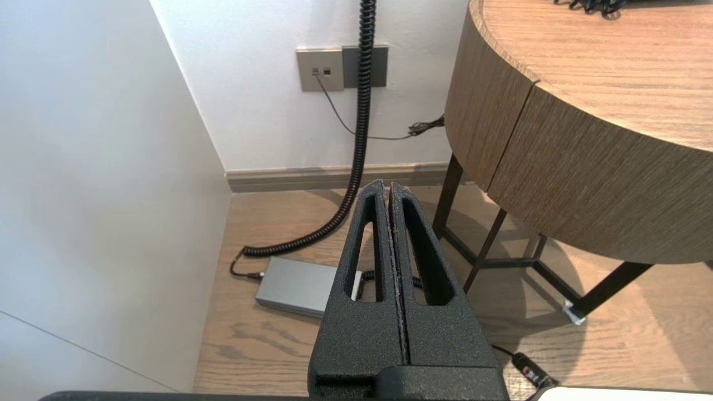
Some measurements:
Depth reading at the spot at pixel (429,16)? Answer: About 62.1 centimetres
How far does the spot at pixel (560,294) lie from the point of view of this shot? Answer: About 78.4 centimetres
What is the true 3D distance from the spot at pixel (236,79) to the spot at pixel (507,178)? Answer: About 55.1 centimetres
